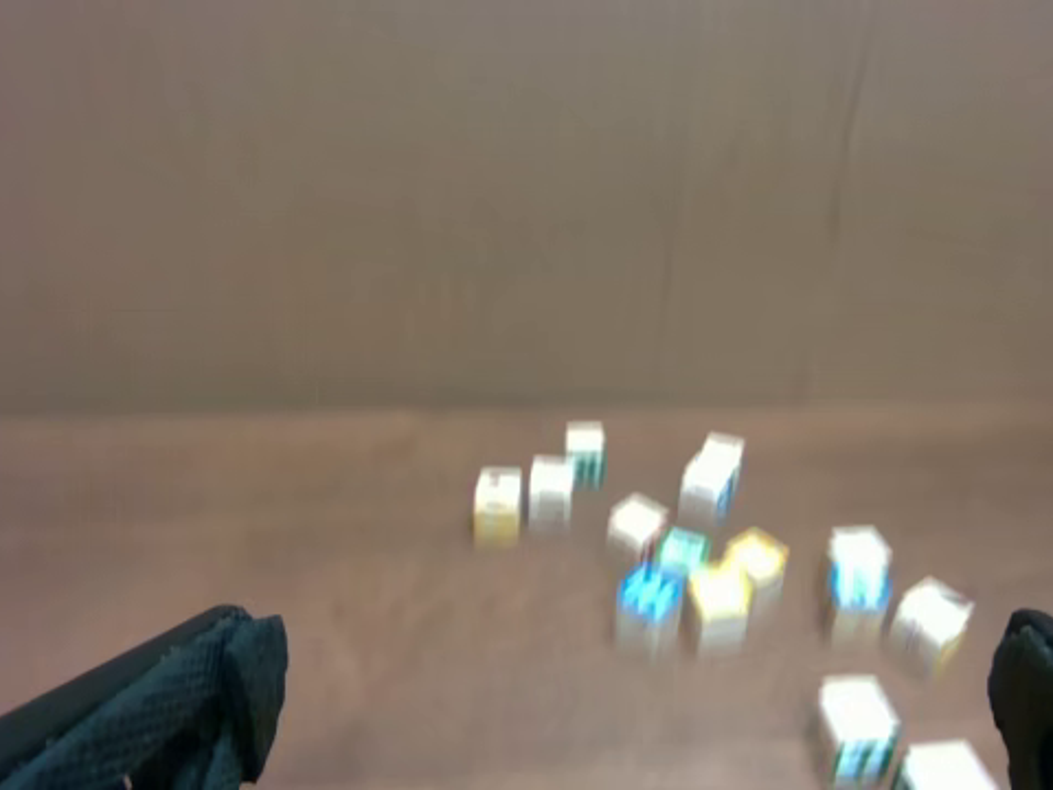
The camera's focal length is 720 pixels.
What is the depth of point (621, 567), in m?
0.482
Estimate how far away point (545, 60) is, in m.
0.556
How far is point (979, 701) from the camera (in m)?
0.396
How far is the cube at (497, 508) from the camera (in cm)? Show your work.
Actual size ≈ 5.4 cm
Edges: (497, 468), (497, 545)
Size in pixels = 545 - 468 = 77 px
Depth = focal length * actual size / size in pixels = 720 * 5.4 / 77 = 50.5 cm
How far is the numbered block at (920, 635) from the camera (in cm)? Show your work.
Actual size ≈ 5.0 cm
Edges: (904, 660), (951, 591)
Size in pixels = sqrt((951 - 904)^2 + (660 - 591)^2) = 83 px
Depth = focal length * actual size / size in pixels = 720 * 5.0 / 83 = 43.4 cm
